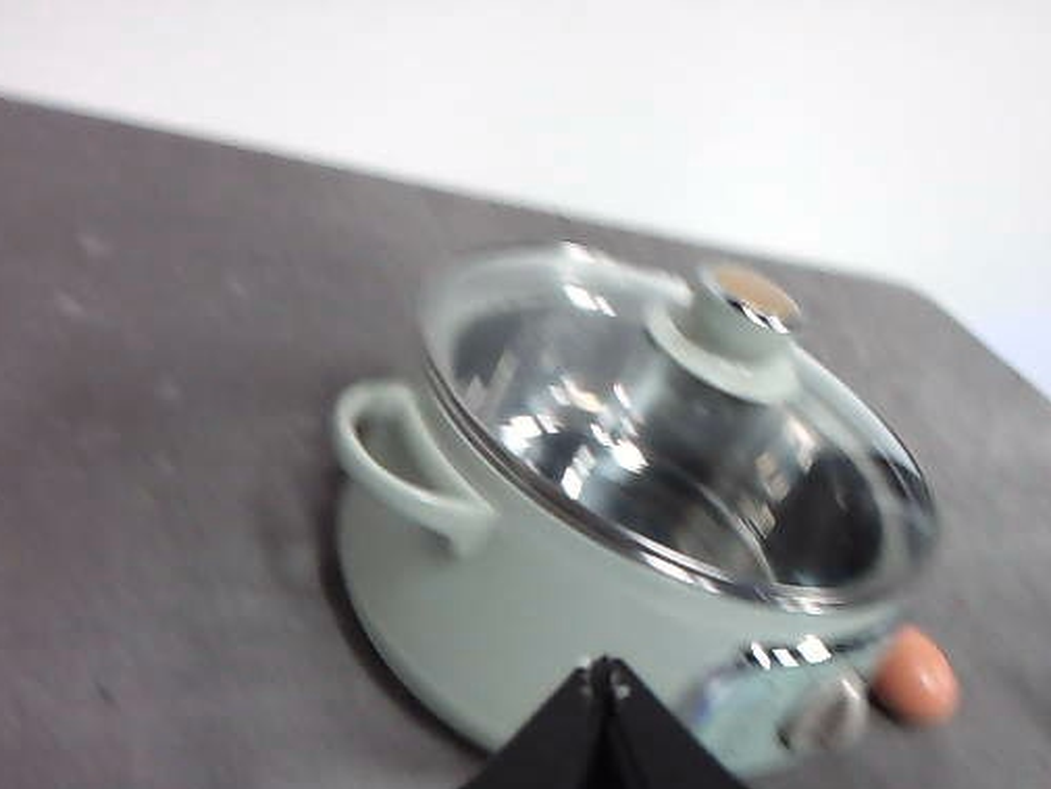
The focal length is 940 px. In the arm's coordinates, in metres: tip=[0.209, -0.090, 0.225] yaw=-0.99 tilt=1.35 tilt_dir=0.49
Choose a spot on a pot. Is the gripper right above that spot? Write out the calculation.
Pot: at (548, 594)
Spot straight below the gripper: below the picture
Error right in the picture ≈ 0.024 m
Error up in the picture ≈ 0.151 m
Picture right, in the arm's axes = (cos(yaw), sin(yaw)) = (cos(-0.99), sin(-0.99)) = (0.549, -0.836)
Picture up, in the arm's axes = (-sin(yaw), cos(yaw)) = (0.836, 0.549)
Move = error right × picture right + error up × picture up = 0.024 × (0.549, -0.836) + 0.151 × (0.836, 0.549) = (0.139, 0.063) m
Target = tip + move = (0.209, -0.090) + (0.139, 0.063) = (0.348, -0.027) m
Length of the move = √(0.139² + 0.063²) = 0.153 m
Lined up (within 0.02 m)? 0.153 ≥ 0.02, so no
